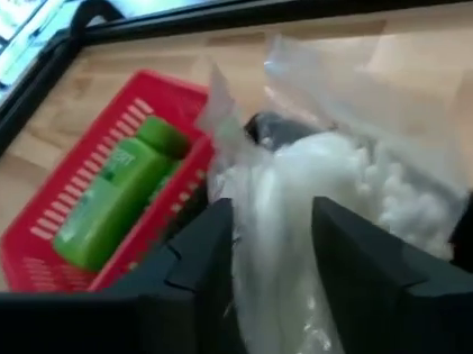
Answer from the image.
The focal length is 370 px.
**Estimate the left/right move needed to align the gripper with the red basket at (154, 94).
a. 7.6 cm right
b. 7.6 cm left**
b

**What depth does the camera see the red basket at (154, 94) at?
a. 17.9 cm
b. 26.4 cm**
b

